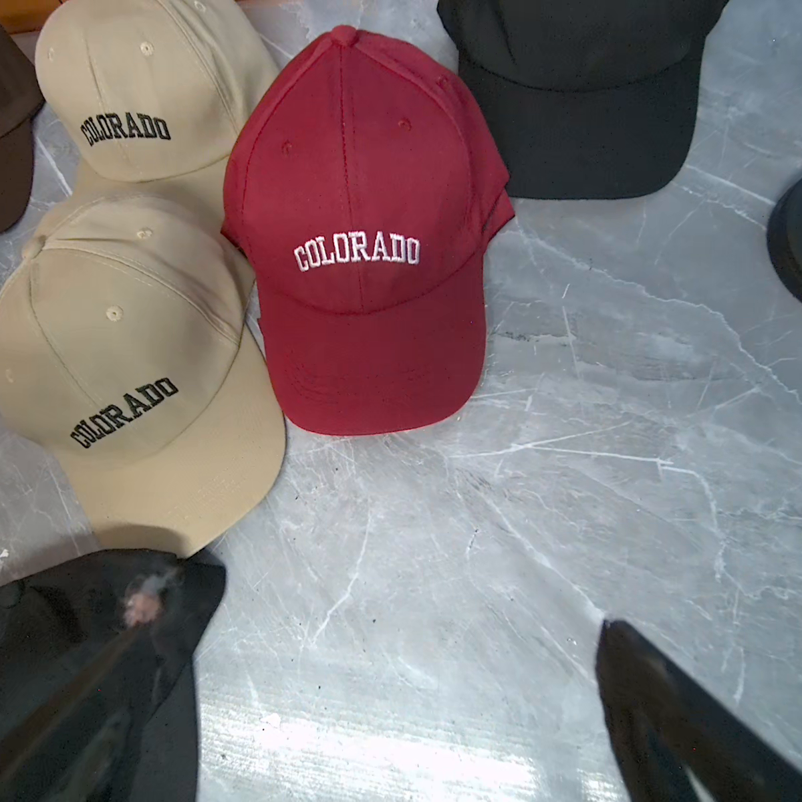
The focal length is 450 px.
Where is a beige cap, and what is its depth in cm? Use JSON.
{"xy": [130, 379], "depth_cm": 29.7}
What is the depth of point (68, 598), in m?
0.28
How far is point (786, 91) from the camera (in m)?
0.34
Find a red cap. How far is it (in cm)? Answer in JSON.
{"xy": [366, 174], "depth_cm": 25.9}
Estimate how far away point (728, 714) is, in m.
0.07
